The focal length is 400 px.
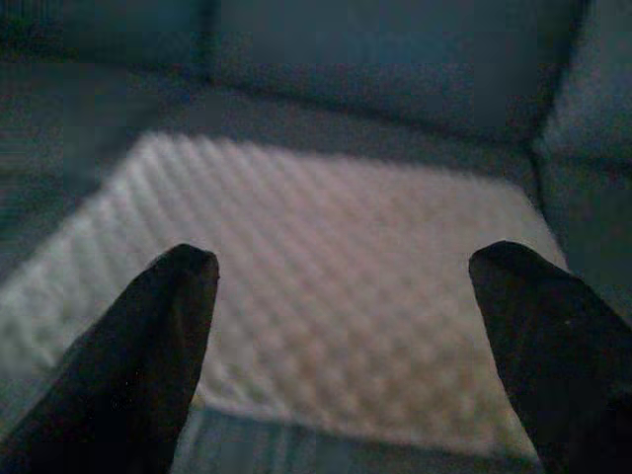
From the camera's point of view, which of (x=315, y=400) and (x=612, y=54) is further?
(x=612, y=54)

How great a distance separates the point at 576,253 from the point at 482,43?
0.299 m

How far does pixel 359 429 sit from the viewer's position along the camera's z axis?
0.814 ft

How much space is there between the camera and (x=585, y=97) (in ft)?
1.610

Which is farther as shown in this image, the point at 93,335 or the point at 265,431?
the point at 265,431

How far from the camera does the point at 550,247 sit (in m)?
0.368

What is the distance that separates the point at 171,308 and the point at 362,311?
25.2 centimetres

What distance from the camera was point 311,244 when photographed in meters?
0.359

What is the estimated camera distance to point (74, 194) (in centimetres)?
40.7

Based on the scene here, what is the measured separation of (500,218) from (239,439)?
12.18 inches

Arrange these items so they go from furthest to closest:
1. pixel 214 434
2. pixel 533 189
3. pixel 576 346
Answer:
pixel 533 189 → pixel 214 434 → pixel 576 346

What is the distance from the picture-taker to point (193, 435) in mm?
246

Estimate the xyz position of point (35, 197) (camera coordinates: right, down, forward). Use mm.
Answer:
(-288, -36, 403)

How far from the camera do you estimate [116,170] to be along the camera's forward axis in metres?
0.435

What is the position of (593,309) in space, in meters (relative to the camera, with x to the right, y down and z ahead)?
(0.047, 0.013, 0.068)

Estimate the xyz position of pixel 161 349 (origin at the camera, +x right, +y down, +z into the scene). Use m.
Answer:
(-0.025, 0.019, 0.064)

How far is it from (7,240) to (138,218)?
4.50 inches

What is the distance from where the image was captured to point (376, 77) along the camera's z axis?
0.547 metres

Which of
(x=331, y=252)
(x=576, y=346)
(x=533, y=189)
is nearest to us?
(x=576, y=346)

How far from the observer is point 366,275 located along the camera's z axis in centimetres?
33.5

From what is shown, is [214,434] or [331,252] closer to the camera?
[214,434]

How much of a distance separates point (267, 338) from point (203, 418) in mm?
67

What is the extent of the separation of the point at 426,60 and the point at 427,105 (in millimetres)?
57
